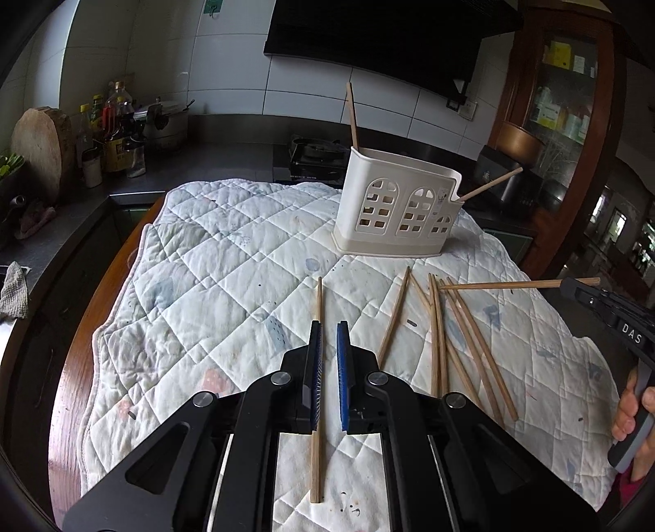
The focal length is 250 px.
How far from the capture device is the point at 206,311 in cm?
24.1

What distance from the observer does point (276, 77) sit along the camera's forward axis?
78.3cm

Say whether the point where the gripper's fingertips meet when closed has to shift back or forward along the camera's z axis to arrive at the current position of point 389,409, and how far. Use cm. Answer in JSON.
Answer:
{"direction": "back", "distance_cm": 6.7}

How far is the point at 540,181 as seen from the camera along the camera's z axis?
75.6cm

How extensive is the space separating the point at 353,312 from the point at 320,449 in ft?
0.512

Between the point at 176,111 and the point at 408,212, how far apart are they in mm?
827

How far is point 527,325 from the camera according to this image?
0.311 m

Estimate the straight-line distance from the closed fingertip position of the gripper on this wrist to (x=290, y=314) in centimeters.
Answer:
14.0

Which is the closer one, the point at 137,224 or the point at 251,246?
the point at 251,246

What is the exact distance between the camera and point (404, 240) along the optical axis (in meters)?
0.373

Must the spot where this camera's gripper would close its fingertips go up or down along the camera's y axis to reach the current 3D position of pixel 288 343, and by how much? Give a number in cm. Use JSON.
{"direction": "down", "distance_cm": 4.0}

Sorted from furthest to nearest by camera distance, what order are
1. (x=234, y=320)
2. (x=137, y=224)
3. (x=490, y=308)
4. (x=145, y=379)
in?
(x=137, y=224)
(x=490, y=308)
(x=234, y=320)
(x=145, y=379)

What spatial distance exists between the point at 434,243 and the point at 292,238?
0.234m

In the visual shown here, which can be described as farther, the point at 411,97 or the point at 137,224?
the point at 411,97

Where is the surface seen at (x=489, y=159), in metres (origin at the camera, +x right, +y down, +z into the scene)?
(0.691, -0.458, 0.867)

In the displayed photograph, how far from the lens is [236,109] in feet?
2.724

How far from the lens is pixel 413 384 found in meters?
0.219

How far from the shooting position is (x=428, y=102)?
0.942m

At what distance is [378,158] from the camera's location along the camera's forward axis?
0.340m

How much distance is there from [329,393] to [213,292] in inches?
6.54

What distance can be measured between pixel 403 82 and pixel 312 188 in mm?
812

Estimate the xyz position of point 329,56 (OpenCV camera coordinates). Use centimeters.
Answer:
(-0.3, -78.7, 71.1)

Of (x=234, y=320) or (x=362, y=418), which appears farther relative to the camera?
(x=234, y=320)

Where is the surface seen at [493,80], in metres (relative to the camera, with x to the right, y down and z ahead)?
(0.873, -0.996, 0.860)

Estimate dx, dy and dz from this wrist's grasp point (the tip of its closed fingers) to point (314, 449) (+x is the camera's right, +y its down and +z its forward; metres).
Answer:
(-0.012, 0.107, 0.025)

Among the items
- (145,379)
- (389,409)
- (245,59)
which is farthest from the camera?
(245,59)

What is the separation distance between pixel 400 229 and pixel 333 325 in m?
0.181
